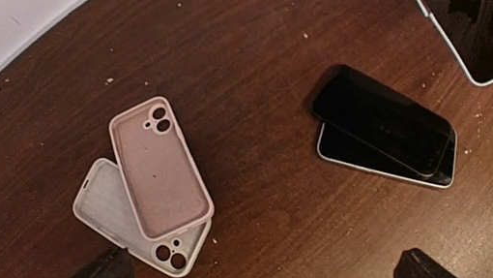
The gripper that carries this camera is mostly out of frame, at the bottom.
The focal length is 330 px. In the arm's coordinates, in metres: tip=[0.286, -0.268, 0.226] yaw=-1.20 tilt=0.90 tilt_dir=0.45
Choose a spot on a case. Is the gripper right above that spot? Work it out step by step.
Case: pixel (166, 189)
Going straight down, the gripper lands at: (286, 261)
Gap right in the image ≈ -0.115 m
Gap up in the image ≈ 0.067 m
Image right, in the arm's axes = (cos(yaw), sin(yaw)) = (cos(-1.20), sin(-1.20)) = (0.362, -0.932)
Image up, in the arm's axes = (-sin(yaw), cos(yaw)) = (0.932, 0.362)
Move = gap right · image right + gap up · image up = -0.115 · (0.362, -0.932) + 0.067 · (0.932, 0.362) = (0.021, 0.131) m
Goal = tip + move = (0.286, -0.268) + (0.021, 0.131) = (0.307, -0.137) m
Length of the move = √(0.021² + 0.131²) = 0.133 m
Lined up (within 0.02 m)? 0.133 ≥ 0.02, so no
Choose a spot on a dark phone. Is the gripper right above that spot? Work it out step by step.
Dark phone: pixel (383, 119)
Going straight down, the gripper lands at: (286, 261)
Gap right in the image ≈ 0.103 m
Gap up in the image ≈ 0.134 m
Image right, in the arm's axes = (cos(yaw), sin(yaw)) = (cos(-1.20), sin(-1.20)) = (0.362, -0.932)
Image up, in the arm's axes = (-sin(yaw), cos(yaw)) = (0.932, 0.362)
Move = gap right · image right + gap up · image up = 0.103 · (0.362, -0.932) + 0.134 · (0.932, 0.362) = (0.162, -0.047) m
Goal = tip + move = (0.286, -0.268) + (0.162, -0.047) = (0.448, -0.315) m
Length of the move = √(0.162² + (-0.047)²) = 0.169 m
Lined up (within 0.02 m)? 0.169 ≥ 0.02, so no
